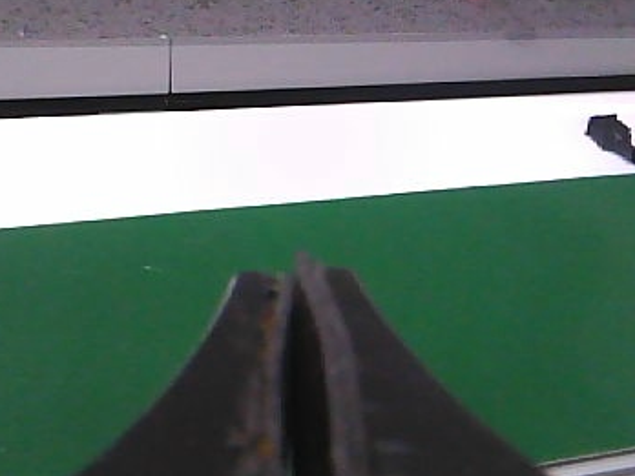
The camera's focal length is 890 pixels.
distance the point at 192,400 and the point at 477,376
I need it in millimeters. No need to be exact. Around 275 millimeters
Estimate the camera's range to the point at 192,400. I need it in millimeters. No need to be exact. Around 85 millimeters
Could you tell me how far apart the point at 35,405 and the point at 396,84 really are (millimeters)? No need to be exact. Around 379 millimeters
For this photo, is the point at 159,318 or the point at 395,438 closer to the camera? The point at 395,438
